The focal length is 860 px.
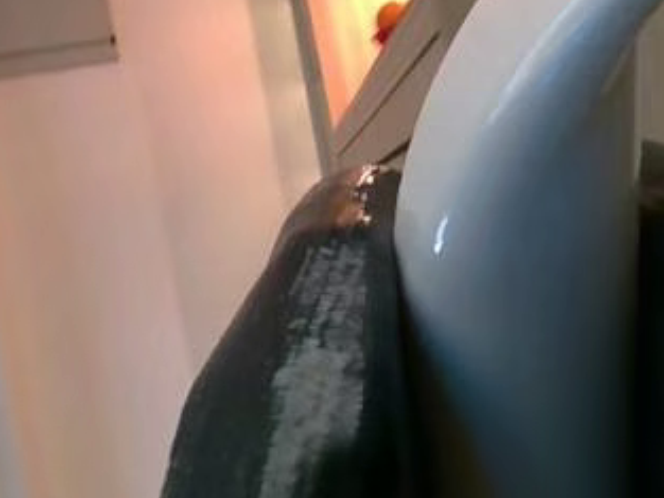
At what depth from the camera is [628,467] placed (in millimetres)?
71

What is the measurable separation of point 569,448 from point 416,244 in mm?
21

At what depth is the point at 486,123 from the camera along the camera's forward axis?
2.40 inches

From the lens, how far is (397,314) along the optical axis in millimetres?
67

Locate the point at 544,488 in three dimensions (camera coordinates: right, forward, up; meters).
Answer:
(0.017, 0.070, -0.019)

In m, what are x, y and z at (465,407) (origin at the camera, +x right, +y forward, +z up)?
(0.010, 0.067, -0.012)

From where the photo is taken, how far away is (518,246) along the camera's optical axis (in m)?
0.061

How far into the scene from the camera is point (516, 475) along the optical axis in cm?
6.9

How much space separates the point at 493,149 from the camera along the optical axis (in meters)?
0.060

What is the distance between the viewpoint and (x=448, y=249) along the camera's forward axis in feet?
0.207

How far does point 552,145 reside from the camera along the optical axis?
5.9 centimetres

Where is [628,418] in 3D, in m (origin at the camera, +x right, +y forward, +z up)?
(0.024, 0.069, -0.014)

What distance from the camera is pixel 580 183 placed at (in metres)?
0.060
